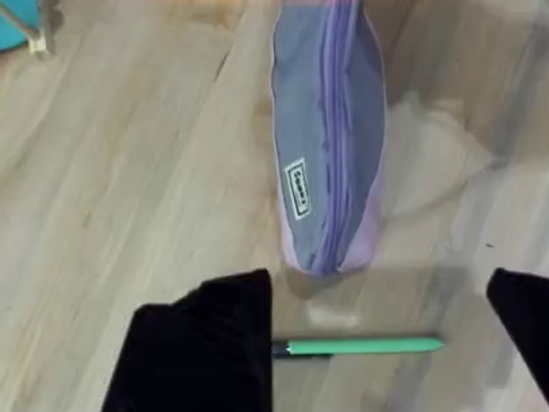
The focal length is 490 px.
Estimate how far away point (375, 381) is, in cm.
37.3
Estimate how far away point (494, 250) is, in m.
0.374
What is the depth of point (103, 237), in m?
0.423
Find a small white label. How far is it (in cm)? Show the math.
Position in the image: (300, 188)
Edge pixels: (293, 162), (301, 217)
Size in pixels = √((301 − 293)² + (217 − 162)²) = 56 px
True size ≈ 3.9 cm
Distance = focal length × true size ÷ size in pixels = 490 × 3.9 ÷ 56 = 34.1 cm
